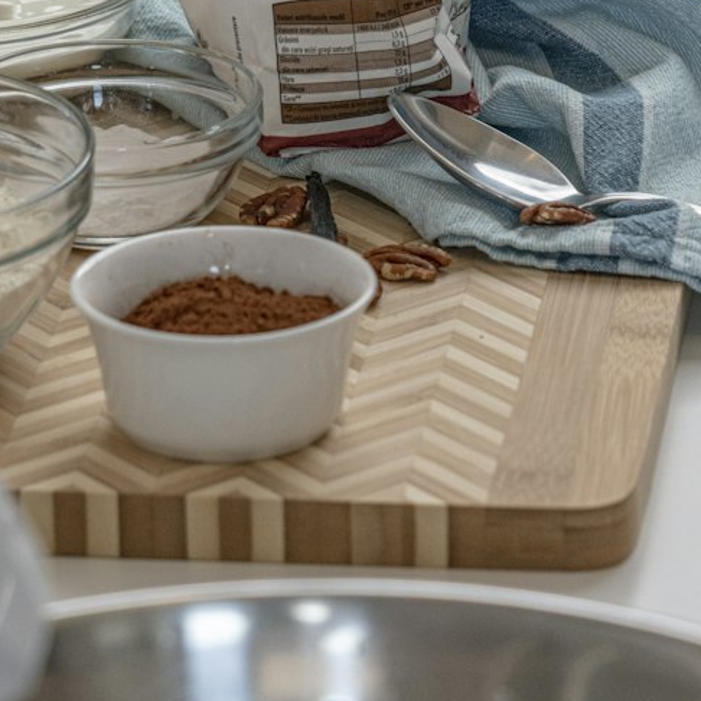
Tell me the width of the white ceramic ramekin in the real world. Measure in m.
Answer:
0.083
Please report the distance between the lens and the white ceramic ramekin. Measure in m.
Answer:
1.091
